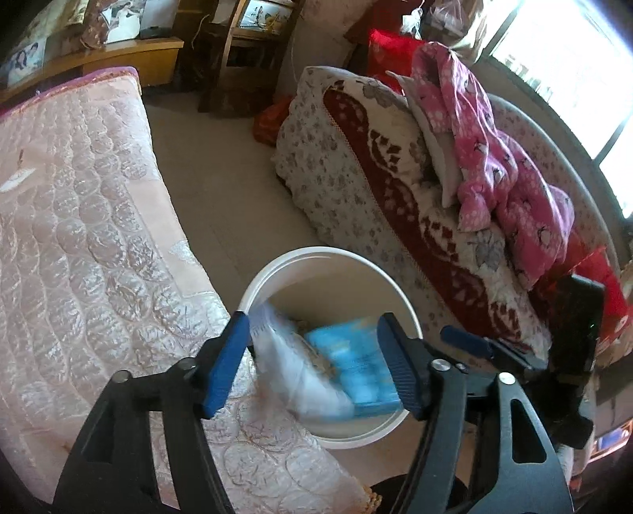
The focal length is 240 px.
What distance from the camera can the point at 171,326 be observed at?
0.14 meters

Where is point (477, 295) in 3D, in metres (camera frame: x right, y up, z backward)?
(0.364, -0.081, -0.450)

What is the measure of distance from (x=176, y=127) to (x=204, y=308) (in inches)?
46.97

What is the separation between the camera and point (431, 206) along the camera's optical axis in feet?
1.67

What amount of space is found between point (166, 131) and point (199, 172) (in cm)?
37.7

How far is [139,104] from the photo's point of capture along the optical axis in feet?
0.86

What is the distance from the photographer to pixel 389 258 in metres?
0.61

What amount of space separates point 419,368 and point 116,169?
293mm

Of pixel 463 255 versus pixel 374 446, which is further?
pixel 374 446

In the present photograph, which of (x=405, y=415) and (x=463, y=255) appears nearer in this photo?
(x=405, y=415)

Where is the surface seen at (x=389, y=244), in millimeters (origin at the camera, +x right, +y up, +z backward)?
(193, 35, -596)

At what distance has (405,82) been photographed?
49.9cm

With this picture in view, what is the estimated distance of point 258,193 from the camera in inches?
34.97

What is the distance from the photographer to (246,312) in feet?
0.81

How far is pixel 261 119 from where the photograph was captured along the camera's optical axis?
103.7cm

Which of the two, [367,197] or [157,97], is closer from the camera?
[367,197]

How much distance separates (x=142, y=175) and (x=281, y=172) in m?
0.76
